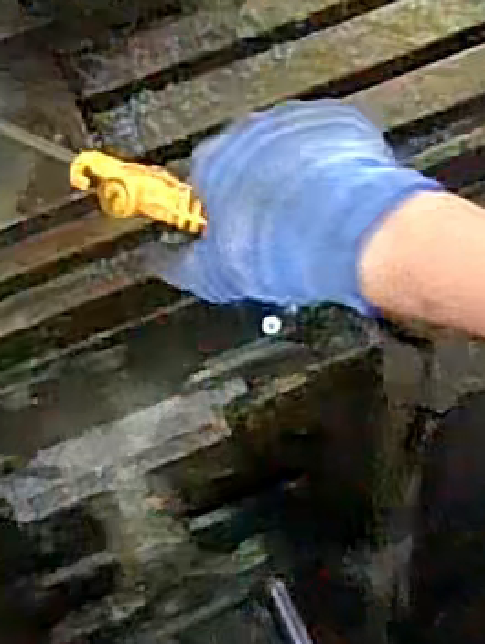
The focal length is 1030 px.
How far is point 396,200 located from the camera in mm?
415

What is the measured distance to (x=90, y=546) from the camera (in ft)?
2.415

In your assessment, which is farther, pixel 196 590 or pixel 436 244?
pixel 196 590

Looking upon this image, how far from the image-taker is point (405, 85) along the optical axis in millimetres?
595

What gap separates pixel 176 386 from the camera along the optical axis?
27.75 inches

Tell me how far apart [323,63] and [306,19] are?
34mm

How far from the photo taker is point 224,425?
705mm

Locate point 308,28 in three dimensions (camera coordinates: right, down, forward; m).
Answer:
(0.040, -0.177, 0.616)

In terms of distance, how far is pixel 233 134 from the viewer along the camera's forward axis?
0.451 metres

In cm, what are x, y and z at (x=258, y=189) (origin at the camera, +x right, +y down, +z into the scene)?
(0.7, -5.5, 43.0)

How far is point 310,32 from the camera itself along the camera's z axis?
2.016 feet

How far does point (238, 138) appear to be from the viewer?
0.448 m

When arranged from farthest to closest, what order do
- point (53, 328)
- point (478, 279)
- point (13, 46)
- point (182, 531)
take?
point (182, 531) → point (53, 328) → point (13, 46) → point (478, 279)

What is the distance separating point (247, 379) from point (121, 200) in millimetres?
257

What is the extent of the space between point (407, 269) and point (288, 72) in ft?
0.772

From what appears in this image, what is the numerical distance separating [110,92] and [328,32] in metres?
0.135

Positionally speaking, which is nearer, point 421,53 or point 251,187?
point 251,187

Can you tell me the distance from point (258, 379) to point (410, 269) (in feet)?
1.031

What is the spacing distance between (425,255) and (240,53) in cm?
25.3

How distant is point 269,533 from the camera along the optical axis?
2.556 ft

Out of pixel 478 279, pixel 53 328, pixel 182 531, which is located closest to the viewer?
pixel 478 279

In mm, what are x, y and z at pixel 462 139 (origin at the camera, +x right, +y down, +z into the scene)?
(126, -104, 584)
